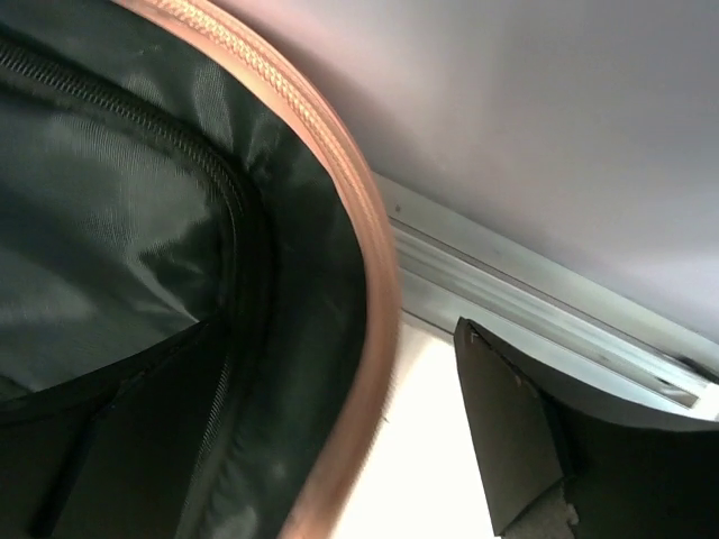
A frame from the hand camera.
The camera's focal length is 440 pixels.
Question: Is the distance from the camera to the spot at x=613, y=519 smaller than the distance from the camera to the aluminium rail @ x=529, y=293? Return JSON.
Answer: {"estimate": true}

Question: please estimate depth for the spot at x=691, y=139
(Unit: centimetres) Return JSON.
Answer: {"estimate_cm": 19.2}

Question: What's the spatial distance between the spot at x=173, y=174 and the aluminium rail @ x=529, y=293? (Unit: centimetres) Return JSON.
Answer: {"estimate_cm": 17.6}

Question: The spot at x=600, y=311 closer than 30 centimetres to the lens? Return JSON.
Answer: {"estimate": true}

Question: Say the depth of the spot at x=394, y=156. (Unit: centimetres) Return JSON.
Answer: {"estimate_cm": 21.0}

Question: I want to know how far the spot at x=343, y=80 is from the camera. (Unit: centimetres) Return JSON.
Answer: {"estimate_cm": 20.0}

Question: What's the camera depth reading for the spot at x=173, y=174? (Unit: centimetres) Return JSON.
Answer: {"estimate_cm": 13.6}

